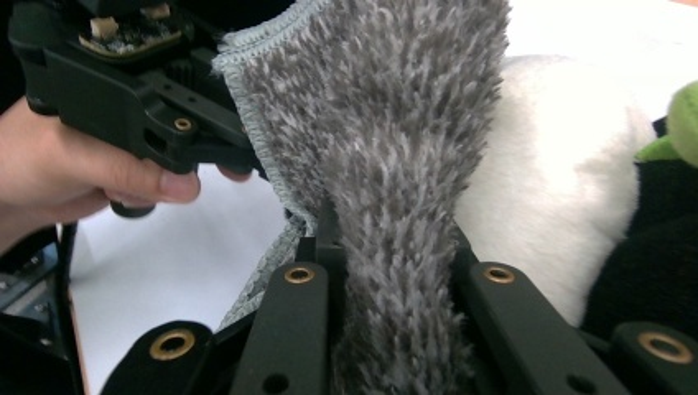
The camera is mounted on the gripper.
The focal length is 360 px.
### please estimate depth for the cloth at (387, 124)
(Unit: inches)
The depth is 3.1 inches.

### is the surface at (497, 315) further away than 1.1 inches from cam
yes

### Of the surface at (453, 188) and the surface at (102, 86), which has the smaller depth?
The surface at (453, 188) is closer.

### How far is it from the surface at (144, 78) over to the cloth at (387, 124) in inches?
About 4.0 inches.

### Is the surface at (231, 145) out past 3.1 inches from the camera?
yes

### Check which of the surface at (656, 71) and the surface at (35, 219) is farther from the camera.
The more distant is the surface at (656, 71).

